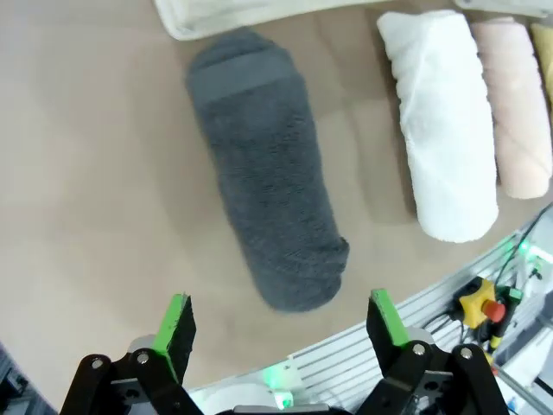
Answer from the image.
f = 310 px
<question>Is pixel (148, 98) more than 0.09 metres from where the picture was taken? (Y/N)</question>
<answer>Y</answer>
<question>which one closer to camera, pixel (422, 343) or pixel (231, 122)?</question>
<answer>Pixel (422, 343) sits closer.</answer>
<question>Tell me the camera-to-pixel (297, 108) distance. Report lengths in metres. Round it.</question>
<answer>That's 0.19 metres.</answer>
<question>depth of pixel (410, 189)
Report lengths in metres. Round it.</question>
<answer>It's roughly 0.30 metres from the lens.</answer>
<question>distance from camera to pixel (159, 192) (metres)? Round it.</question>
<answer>Around 0.24 metres.</answer>
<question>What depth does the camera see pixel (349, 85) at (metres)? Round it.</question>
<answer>It's about 0.26 metres away.</answer>
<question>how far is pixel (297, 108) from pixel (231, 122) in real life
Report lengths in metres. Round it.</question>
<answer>roughly 0.04 metres</answer>
